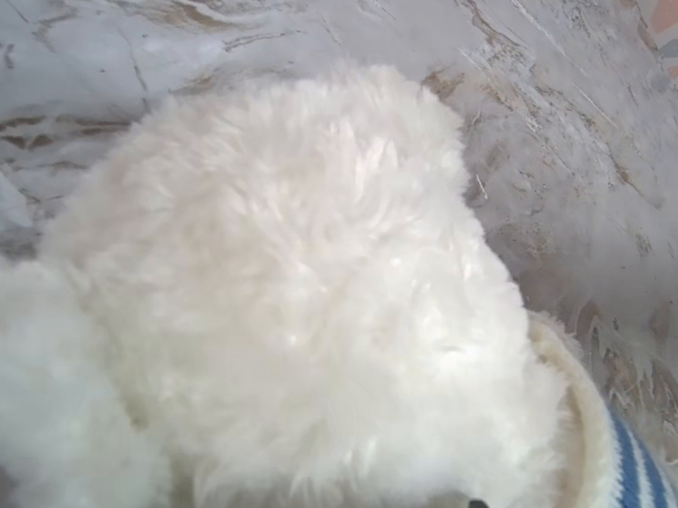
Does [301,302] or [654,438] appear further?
[654,438]

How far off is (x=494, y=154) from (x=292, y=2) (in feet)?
0.536

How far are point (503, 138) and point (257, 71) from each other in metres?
0.192

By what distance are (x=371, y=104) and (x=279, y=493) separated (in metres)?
0.087

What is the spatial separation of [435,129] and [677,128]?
1.952 feet

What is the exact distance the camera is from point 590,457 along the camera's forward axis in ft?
0.326

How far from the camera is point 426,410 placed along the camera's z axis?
0.278 ft

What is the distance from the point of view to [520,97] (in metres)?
0.361

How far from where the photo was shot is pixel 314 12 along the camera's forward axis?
27.3cm

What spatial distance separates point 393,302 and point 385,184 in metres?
0.026

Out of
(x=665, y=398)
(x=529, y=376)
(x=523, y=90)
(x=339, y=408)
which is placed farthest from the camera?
(x=523, y=90)

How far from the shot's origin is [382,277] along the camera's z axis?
0.088 metres

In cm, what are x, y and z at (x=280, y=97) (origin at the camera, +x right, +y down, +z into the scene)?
(-1.4, -3.4, 10.5)

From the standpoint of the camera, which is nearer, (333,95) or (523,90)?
(333,95)

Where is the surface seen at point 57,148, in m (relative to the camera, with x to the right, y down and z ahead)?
(-0.106, -0.036, 0.172)

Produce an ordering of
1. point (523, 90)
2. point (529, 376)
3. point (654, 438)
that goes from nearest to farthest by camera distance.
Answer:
point (529, 376) → point (654, 438) → point (523, 90)

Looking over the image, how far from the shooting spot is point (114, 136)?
0.183 metres

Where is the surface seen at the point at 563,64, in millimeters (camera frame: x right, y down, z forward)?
(226, -175, 429)

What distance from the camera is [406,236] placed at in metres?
0.093

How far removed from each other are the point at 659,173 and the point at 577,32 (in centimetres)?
17.1

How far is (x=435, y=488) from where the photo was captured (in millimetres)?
85

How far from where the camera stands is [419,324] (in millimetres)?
87

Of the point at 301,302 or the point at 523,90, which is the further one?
the point at 523,90
